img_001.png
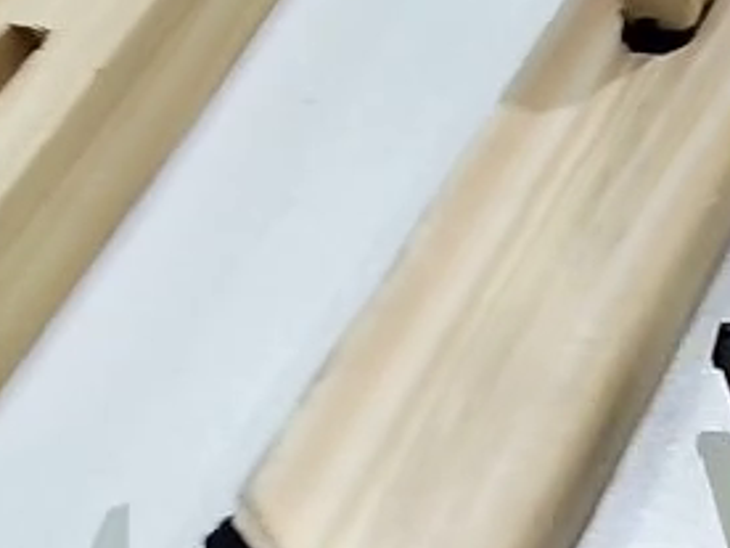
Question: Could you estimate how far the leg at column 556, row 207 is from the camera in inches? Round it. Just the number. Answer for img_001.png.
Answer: 4

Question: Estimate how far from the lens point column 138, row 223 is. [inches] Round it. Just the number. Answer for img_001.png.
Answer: 6

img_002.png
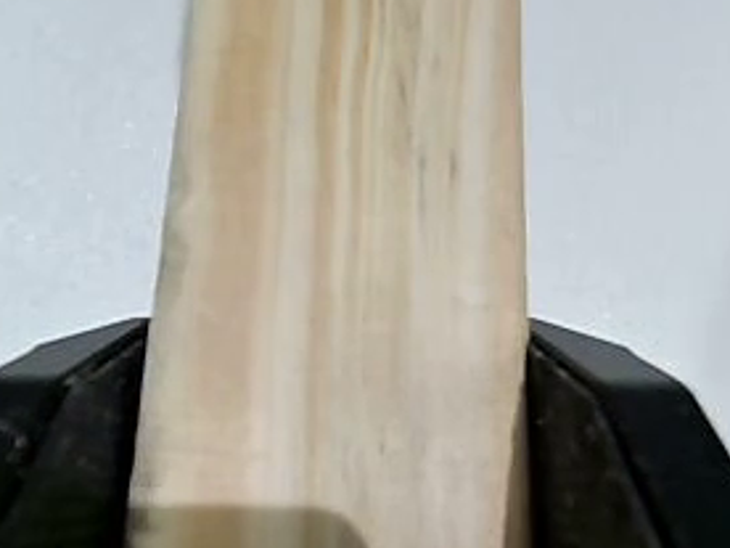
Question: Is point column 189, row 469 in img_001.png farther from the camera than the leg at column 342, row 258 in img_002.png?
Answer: yes

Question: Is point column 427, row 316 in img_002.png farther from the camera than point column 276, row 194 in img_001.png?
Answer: no

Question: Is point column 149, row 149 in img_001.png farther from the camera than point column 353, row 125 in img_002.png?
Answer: yes

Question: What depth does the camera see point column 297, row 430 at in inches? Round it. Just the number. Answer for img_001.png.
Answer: 4

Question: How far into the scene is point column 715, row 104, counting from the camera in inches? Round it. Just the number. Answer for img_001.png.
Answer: 4

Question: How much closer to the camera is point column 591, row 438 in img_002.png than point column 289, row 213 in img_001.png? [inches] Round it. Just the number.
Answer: 3

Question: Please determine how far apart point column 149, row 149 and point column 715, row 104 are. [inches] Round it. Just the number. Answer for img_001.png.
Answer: 4

